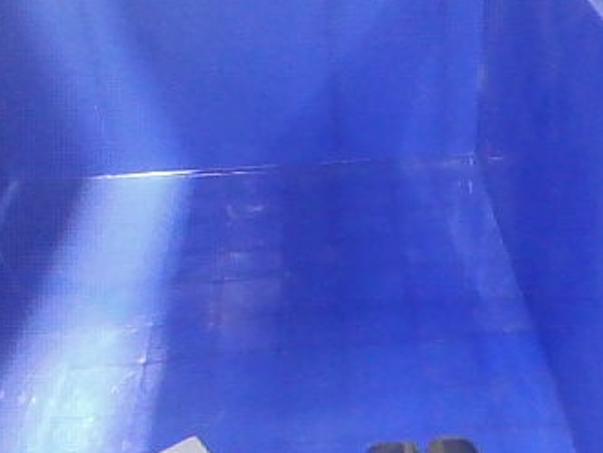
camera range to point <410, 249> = 496 millimeters
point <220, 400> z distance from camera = 407 millimeters
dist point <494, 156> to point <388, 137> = 84 millimeters
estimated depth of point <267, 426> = 389 millimeters
